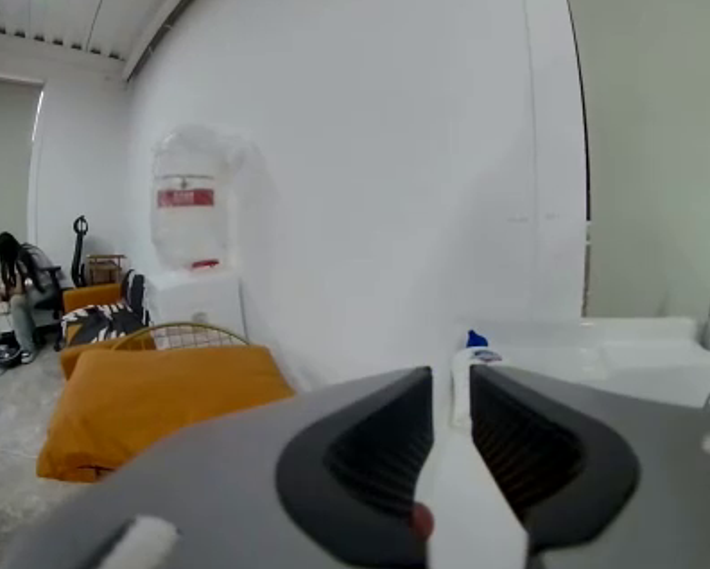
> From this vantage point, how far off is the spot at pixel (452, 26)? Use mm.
408
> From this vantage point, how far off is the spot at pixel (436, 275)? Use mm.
544
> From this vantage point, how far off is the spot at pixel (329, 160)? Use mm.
671
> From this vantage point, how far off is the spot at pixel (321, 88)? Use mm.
656
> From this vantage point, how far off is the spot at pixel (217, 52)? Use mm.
1033
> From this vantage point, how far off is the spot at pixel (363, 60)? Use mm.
563
